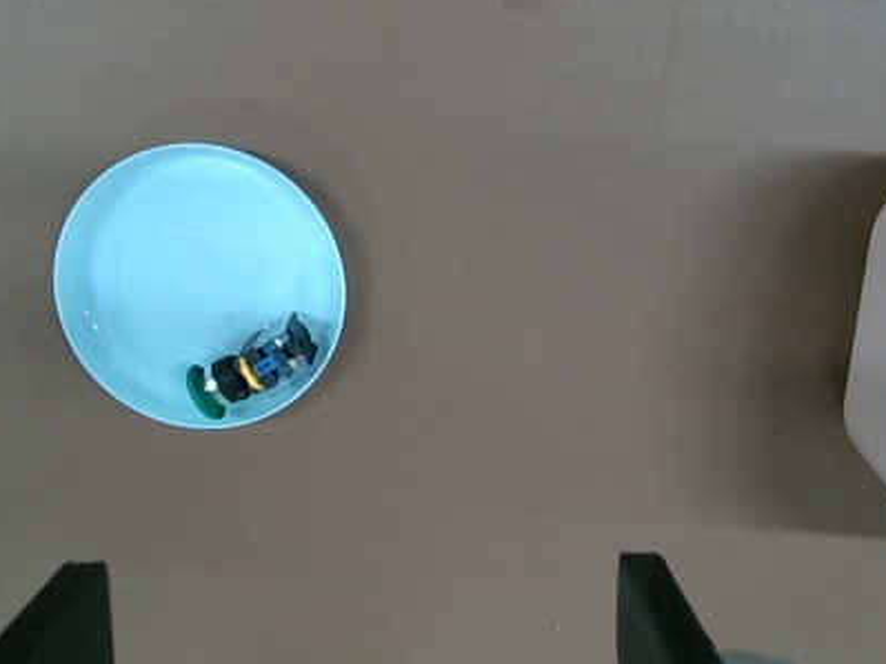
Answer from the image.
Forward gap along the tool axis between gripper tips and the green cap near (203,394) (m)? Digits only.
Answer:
0.367
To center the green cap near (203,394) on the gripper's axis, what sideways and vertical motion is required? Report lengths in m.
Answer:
0.128 to the left, then 0.060 down
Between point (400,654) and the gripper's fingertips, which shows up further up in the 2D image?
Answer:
the gripper's fingertips
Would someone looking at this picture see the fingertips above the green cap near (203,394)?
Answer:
no
